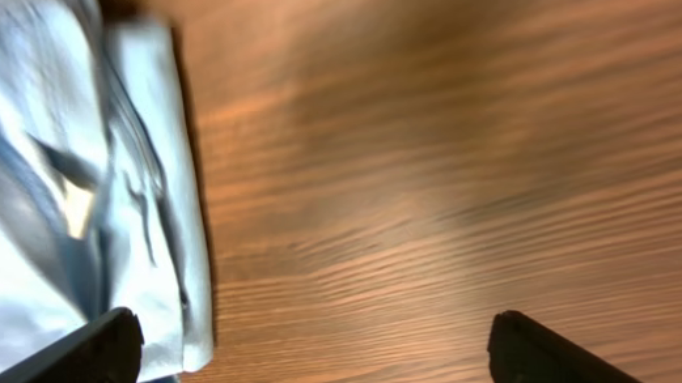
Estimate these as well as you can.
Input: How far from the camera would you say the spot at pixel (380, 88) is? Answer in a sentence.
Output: As far as I can tell, the spot at pixel (380, 88) is 167 mm from the camera.
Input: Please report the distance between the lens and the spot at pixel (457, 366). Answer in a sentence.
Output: Seen from the camera, the spot at pixel (457, 366) lies at a depth of 233 mm.
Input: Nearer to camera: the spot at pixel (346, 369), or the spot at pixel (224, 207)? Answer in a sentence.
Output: Of the spot at pixel (346, 369) and the spot at pixel (224, 207), nearest the camera position is the spot at pixel (224, 207).
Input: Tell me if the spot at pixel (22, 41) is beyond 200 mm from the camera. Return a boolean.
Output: False
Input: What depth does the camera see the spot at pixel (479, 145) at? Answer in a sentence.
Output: Seen from the camera, the spot at pixel (479, 145) lies at a depth of 174 mm.
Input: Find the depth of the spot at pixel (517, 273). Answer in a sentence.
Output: The spot at pixel (517, 273) sits 201 mm from the camera.
